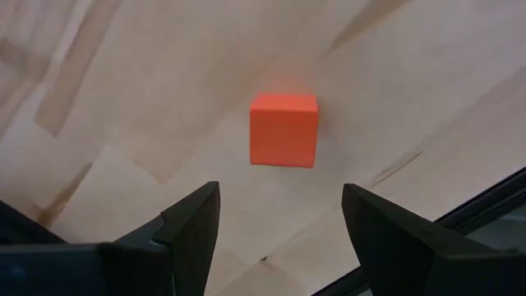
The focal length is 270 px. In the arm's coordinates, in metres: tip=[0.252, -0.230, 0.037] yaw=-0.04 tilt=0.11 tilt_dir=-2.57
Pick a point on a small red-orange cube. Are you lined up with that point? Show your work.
Small red-orange cube: pixel (283, 113)
Spot straight below the gripper: (290, 148)
Gap right in the image ≈ -0.003 m
Gap up in the image ≈ 0.031 m
Image right, in the arm's axes = (cos(yaw), sin(yaw)) = (cos(-0.04), sin(-0.04)) = (0.999, -0.040)
Image up, in the arm's axes = (-sin(yaw), cos(yaw)) = (0.040, 0.999)
Move = gap right × image right + gap up × image up = -0.003 × (0.999, -0.040) + 0.031 × (0.040, 0.999) = (-0.002, 0.031) m
New position = tip + move = (0.252, -0.230) + (-0.002, 0.031) = (0.250, -0.199) m
Length of the move = √((-0.002)² + 0.031²) = 0.031 m
Lined up (within 0.02 m)? 0.031 ≥ 0.02, so no
